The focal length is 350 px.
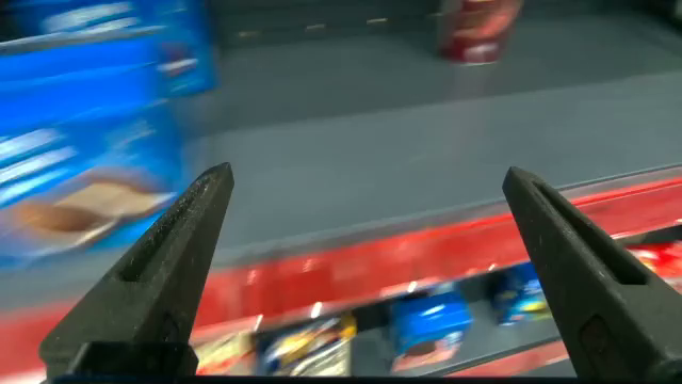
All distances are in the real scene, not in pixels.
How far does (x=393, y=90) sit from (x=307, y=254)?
19.1 cm

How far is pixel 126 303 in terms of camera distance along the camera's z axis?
0.231ft

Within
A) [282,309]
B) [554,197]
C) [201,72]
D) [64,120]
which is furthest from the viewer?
[201,72]

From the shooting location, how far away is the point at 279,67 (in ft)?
1.17

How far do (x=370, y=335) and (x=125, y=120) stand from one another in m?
0.51

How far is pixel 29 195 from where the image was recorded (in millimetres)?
175

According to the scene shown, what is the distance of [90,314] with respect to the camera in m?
0.07

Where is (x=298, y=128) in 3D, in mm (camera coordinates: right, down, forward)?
(-35, -57, 288)

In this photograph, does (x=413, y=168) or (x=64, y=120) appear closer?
(x=64, y=120)

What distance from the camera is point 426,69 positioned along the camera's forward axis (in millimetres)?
355

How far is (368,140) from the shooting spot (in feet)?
0.91

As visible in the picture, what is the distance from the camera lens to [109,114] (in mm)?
159

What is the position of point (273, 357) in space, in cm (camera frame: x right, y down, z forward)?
(-7.9, 18.8, 40.7)

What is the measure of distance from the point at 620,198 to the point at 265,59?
339mm

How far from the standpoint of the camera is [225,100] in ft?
1.04

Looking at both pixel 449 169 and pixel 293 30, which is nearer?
pixel 449 169

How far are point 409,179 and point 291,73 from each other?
0.18 m

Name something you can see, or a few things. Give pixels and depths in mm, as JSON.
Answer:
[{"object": "shelf", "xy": [405, 160], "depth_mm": 264}, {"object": "blue cookie box", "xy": [86, 139], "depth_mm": 164}]
